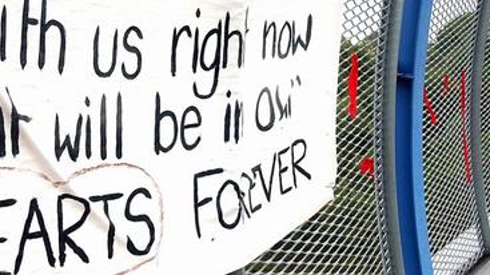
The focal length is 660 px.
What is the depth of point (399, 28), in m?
3.14
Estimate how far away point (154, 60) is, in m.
2.05
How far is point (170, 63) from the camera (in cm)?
209.0
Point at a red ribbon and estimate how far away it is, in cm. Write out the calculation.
Position in the image: (465, 126)
Endpoints: (463, 70), (467, 182)
Span in pixels = sqrt((467 - 463)^2 + (182 - 70)^2) = 112 px
True span ≈ 70.0 cm
Depth = focal length * true span / span in pixels = 660 * 70.0 / 112 = 412.5 cm
